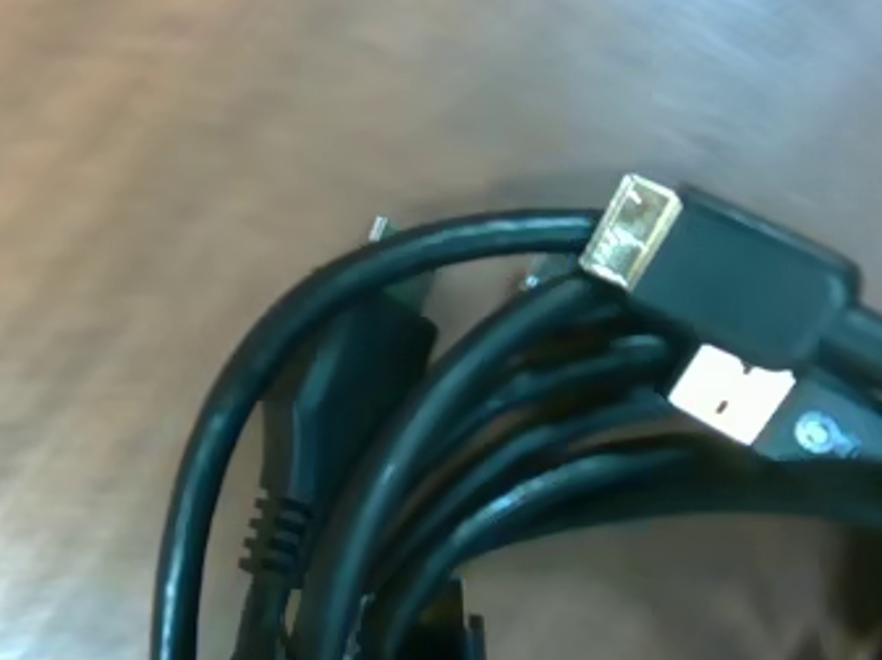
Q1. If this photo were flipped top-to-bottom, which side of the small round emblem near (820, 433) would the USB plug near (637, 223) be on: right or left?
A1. Left.

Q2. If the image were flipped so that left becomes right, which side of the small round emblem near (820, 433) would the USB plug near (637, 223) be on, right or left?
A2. Right.

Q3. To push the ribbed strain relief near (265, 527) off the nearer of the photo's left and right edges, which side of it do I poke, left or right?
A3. Right.

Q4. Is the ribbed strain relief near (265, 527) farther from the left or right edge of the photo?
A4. Right.

